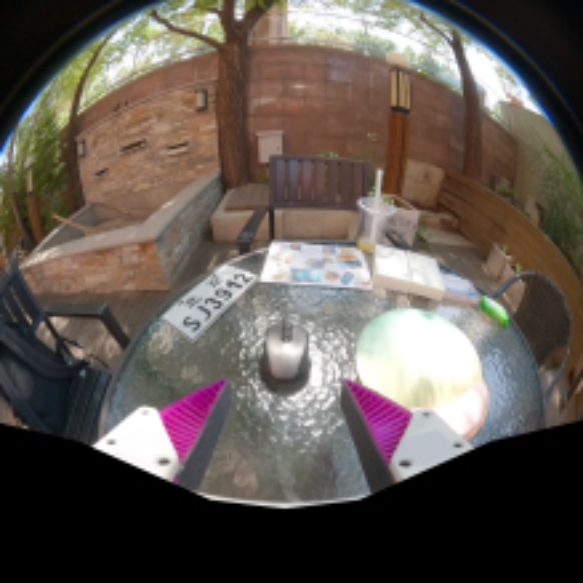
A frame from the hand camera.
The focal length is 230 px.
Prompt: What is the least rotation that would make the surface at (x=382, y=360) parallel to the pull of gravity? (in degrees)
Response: 89 degrees

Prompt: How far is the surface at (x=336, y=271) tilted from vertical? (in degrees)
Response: 88 degrees

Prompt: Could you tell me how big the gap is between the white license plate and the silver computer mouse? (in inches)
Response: 3.9 inches

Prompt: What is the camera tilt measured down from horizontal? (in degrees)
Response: 40 degrees

